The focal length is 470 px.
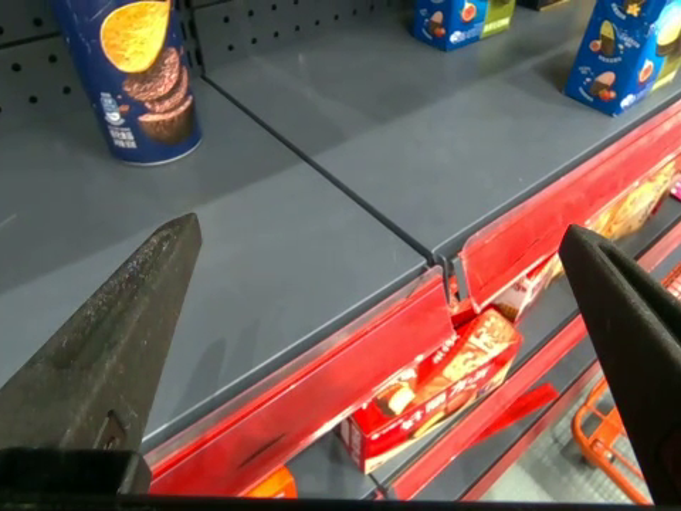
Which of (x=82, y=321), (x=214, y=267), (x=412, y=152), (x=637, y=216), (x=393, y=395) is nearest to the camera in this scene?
(x=82, y=321)

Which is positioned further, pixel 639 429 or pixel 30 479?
pixel 639 429

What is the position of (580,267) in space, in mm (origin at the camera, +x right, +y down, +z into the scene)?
(59, 3, 113)

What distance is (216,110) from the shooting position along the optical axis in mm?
334

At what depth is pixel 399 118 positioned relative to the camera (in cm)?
33.7

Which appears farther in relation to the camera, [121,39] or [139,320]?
[121,39]

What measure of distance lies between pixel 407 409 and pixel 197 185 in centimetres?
37.1

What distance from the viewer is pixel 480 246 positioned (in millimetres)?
271

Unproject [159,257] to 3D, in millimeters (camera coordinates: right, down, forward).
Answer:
(-40, 1, 103)

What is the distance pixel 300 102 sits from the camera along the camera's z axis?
342 mm

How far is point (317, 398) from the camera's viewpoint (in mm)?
222

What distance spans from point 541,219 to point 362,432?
1.044 ft

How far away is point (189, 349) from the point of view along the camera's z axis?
20.9 centimetres

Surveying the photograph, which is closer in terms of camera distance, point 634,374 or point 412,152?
point 634,374

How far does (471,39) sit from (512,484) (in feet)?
3.109

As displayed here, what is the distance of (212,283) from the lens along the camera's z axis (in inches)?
9.22

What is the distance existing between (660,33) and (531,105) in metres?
0.102

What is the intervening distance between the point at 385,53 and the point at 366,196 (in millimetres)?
189

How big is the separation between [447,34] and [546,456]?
3.229 feet

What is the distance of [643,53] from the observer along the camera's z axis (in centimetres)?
33.8

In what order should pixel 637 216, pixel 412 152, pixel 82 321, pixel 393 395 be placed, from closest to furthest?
pixel 82 321
pixel 412 152
pixel 393 395
pixel 637 216

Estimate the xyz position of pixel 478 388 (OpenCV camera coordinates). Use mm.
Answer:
(186, 180, 624)

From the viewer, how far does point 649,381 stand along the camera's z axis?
0.284 ft
